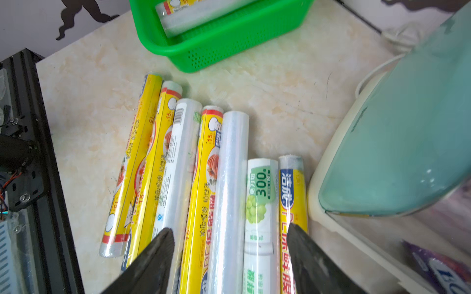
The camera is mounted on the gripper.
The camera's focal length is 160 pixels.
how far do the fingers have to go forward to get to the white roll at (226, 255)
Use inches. Roughly 2.8 inches
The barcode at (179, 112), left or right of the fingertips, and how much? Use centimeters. Left: 9.1 centimeters
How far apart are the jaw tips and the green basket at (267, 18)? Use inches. Roughly 13.4 inches
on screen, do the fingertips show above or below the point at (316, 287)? Above
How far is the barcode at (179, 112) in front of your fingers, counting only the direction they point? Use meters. Roughly 0.217 meters
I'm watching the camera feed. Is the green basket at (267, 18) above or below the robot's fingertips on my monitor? Above
